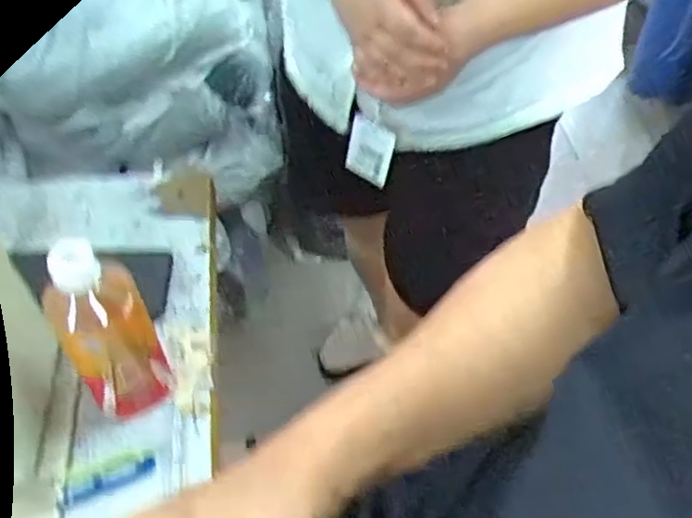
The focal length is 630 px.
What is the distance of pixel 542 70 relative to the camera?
650 millimetres

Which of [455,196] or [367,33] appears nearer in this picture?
[367,33]

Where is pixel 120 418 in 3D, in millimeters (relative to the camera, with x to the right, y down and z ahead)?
(-192, 136, 537)

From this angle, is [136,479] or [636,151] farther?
[636,151]

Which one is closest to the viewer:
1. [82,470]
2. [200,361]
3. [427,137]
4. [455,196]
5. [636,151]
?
[82,470]

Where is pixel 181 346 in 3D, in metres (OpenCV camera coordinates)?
(-0.151, 0.080, 0.579)

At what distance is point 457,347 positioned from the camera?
0.32 meters

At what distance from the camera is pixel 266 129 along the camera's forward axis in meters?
1.34

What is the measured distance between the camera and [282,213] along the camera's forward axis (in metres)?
1.48

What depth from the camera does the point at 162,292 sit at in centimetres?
62.1

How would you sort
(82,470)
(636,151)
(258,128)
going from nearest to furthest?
(82,470) → (258,128) → (636,151)

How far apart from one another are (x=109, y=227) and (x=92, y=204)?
49mm

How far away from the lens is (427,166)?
747 mm

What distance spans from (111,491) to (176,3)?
93.4 cm

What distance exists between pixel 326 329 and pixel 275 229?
0.32 m

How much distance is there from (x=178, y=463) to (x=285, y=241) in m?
1.02

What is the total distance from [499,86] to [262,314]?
101.4 cm

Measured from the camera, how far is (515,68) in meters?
0.65

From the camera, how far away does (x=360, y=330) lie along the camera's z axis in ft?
4.71

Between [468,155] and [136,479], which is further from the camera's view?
[468,155]

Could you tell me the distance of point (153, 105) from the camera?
112.5 cm

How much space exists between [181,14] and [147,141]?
0.801 ft

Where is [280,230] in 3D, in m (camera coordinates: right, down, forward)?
(-0.156, -0.067, 1.505)
